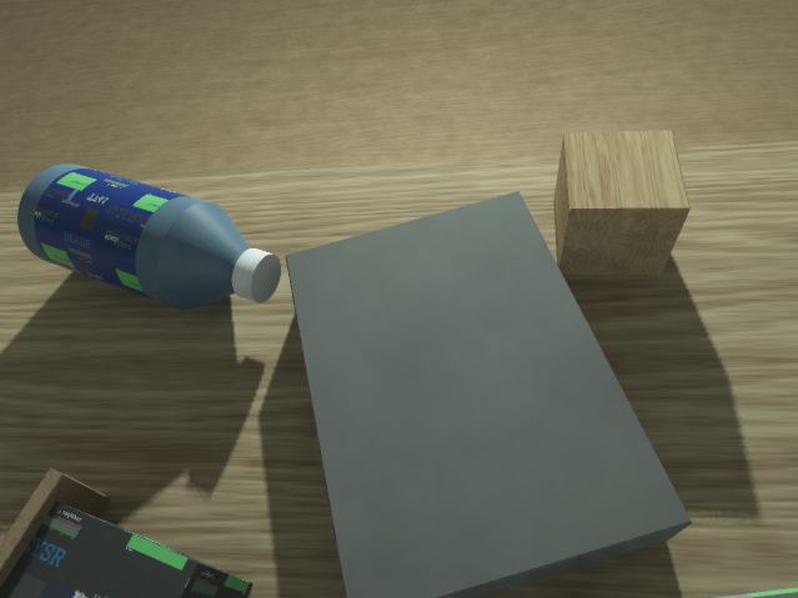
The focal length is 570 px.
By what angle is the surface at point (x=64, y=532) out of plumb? Around 90 deg.
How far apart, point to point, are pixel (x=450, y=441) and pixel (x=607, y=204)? Around 5.9 in.
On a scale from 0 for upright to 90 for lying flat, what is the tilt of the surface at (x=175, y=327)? Around 90 deg.
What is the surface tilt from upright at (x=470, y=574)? Around 90 deg.
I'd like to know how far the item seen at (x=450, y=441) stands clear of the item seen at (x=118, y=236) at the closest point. Around 0.2 in.
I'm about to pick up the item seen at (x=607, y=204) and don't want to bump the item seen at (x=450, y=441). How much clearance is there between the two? Around 0.5 in.
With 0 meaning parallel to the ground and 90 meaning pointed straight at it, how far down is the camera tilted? Around 56 deg.
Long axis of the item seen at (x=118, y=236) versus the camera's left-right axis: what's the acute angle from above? Around 24 deg.
